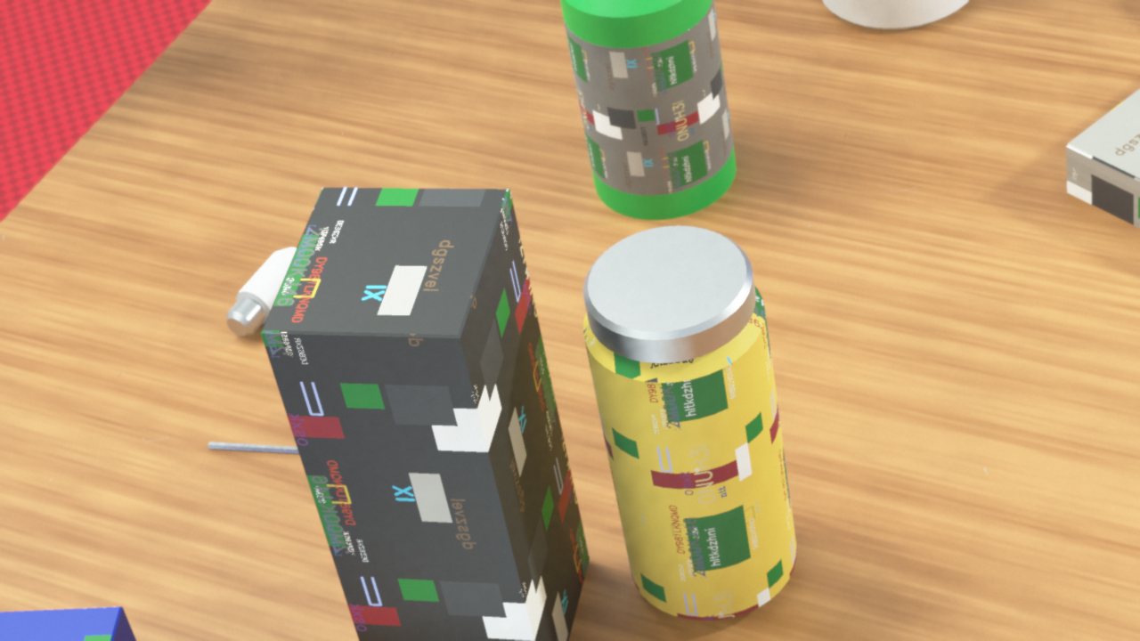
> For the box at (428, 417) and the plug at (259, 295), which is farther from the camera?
plug
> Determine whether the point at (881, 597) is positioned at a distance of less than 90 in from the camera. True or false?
True.
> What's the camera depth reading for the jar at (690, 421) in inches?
33.9
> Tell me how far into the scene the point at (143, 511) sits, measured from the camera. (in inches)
40.6
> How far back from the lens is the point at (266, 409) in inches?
42.1
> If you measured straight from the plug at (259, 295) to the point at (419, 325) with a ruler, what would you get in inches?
12.4
